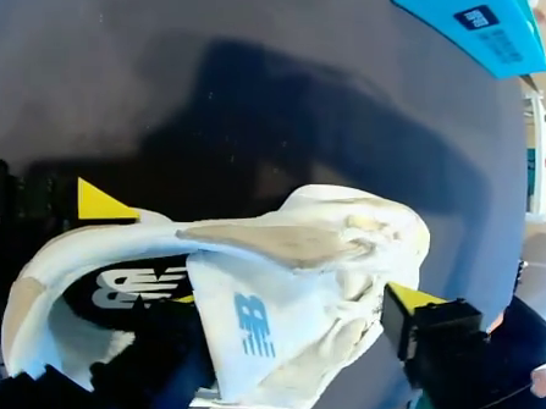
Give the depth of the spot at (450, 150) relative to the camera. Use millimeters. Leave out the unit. 278
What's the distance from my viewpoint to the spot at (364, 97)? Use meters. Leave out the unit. 0.214
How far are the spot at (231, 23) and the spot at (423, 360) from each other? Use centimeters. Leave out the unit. 22.9
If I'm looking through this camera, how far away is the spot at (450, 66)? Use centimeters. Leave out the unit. 26.6
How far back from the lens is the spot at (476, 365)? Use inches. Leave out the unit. 1.7
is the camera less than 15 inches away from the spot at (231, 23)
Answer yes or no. Yes
